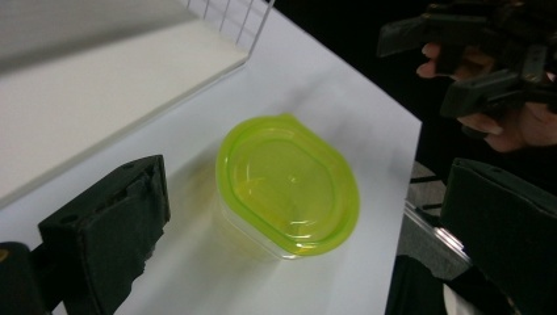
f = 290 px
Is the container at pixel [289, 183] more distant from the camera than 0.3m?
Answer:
No.
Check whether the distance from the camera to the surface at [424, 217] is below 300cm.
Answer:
Yes.
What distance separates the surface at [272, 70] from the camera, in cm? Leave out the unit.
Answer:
37.2
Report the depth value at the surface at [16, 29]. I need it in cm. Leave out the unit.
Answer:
22.2
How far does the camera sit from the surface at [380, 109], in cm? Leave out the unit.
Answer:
43.8
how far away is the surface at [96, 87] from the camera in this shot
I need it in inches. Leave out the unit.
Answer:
8.8
